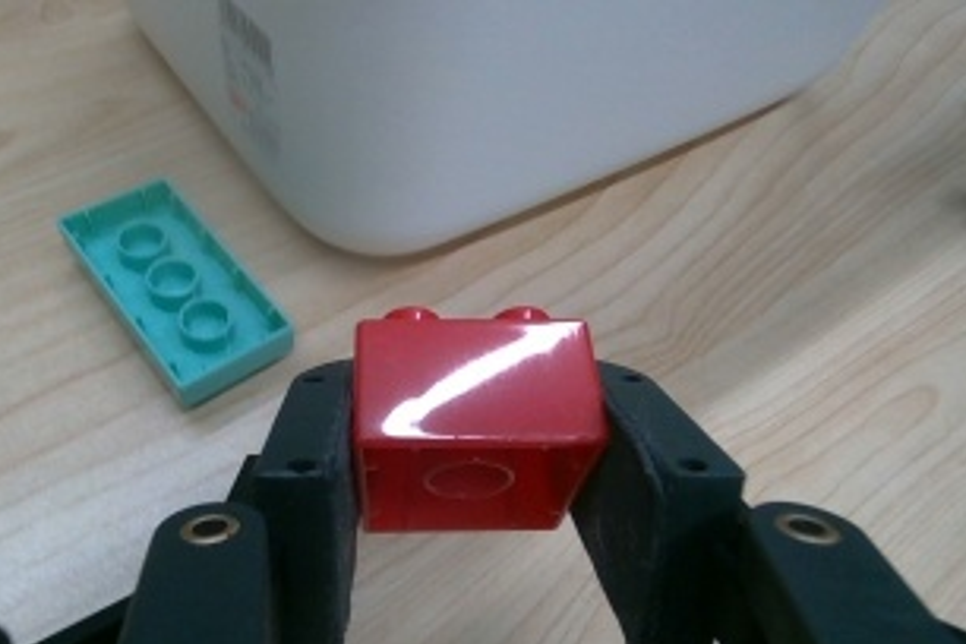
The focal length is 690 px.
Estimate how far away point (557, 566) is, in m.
0.158
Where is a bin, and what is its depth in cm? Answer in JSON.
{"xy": [487, 108], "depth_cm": 15.8}
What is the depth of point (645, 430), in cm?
8.2
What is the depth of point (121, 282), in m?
0.176
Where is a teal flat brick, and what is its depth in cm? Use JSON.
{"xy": [175, 288], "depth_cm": 17.8}
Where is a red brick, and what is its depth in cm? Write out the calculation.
Location: (478, 427)
Opposite edges: (355, 421), (607, 421)
Size in pixels = 607 − 355 = 252 px
True size ≈ 3.3 cm
Depth = focal length × true size ÷ size in pixels = 690 × 3.3 ÷ 252 = 9.0 cm
